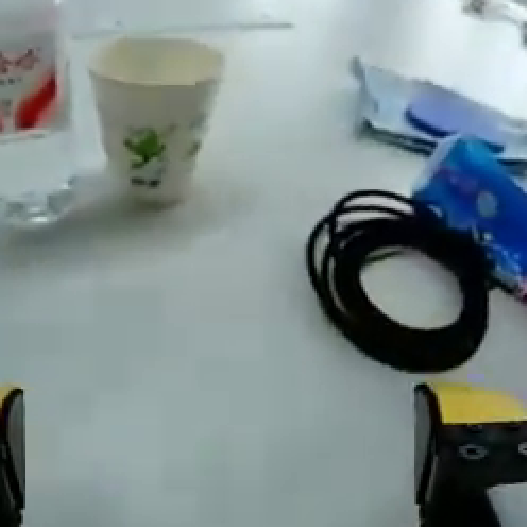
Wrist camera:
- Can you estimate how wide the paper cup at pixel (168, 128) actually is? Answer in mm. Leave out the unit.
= 56
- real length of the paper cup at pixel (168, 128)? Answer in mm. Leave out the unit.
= 97
